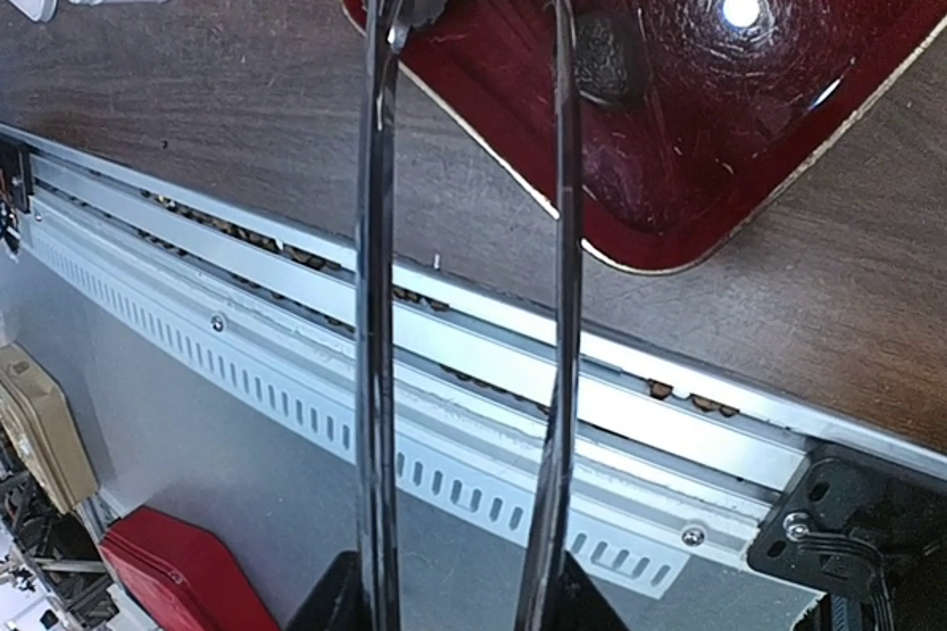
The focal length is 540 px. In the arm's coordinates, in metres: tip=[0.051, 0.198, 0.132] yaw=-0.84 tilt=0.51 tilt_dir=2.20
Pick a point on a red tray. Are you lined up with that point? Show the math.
Red tray: at (744, 107)
Going straight down, the gripper lands at: (455, 573)
Offset right in the image: about 0.039 m
Offset up in the image: about 0.082 m
Image right, in the arm's axes = (cos(yaw), sin(yaw)) = (cos(-0.84), sin(-0.84)) = (0.667, -0.745)
Image up, in the arm's axes = (-sin(yaw), cos(yaw)) = (0.745, 0.667)
Move = offset right * image right + offset up * image up = 0.039 * (0.667, -0.745) + 0.082 * (0.745, 0.667) = (0.087, 0.026) m
New position = tip + move = (0.051, 0.198) + (0.087, 0.026) = (0.138, 0.224) m
Length of the move = sqrt(0.087^2 + 0.026^2) = 0.091 m
Lined up (within 0.02 m)? 0.091 >= 0.02, so no
